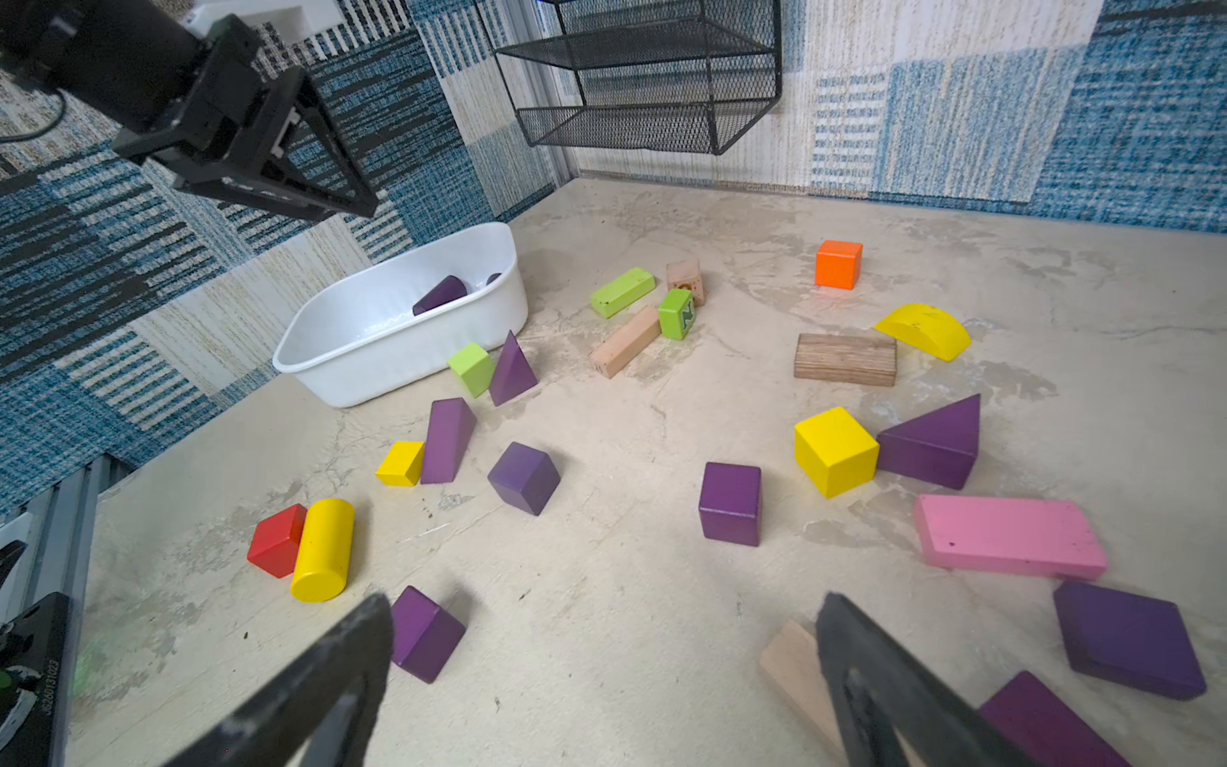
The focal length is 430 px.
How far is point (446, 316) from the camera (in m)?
0.386
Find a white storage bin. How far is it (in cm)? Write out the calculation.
Location: (355, 347)
Edges: (278, 370), (518, 271)
Span in pixels = sqrt((518 - 278)^2 + (370 - 271)^2) = 260 px
Physical span ≈ 22.9 cm
Distance = focal length * physical span / span in pixels = 430 * 22.9 / 260 = 37.9 cm
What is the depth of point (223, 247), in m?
0.518
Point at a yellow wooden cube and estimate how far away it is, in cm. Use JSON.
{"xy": [837, 449], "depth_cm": 22.9}
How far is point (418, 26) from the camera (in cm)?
57.9
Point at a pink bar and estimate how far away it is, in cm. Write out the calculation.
Location: (1020, 536)
Edges: (1008, 573), (1013, 499)
Span in pixels = sqrt((1013 - 1008)^2 + (573 - 499)^2) = 74 px
Physical span ≈ 3.2 cm
Distance = focal length * physical span / span in pixels = 430 * 3.2 / 74 = 18.6 cm
